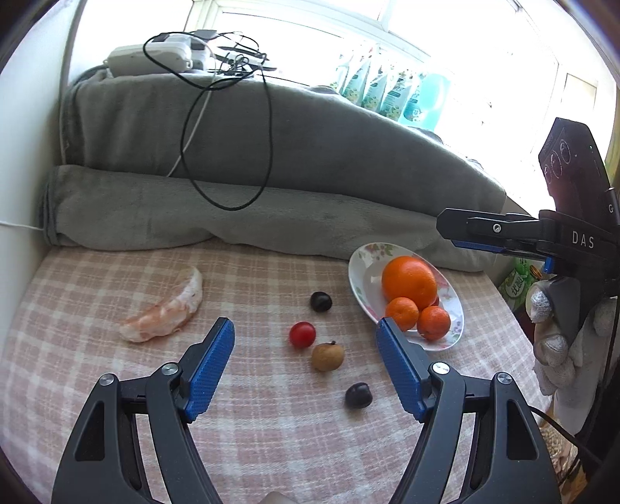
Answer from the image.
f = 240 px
[request] How wide does the hand have to open to take the tomato at (302, 334), in centimetres? Return JSON.
[reply] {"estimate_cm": 2.5}
[request] how far away is the longan at (328, 357) from the camera in this shot
Give it in centimetres. Return JSON.
[reply] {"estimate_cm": 19.5}
[request] I need to know which of the peel at (165, 316) and the tomato at (302, 334) is farther from the camera. Return JSON.
[reply] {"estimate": "tomato"}
[request] I'd like to know the distance between the peel at (165, 316) and the tomato at (302, 334). Give it in centimetres. Return JSON.
[reply] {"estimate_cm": 12.6}
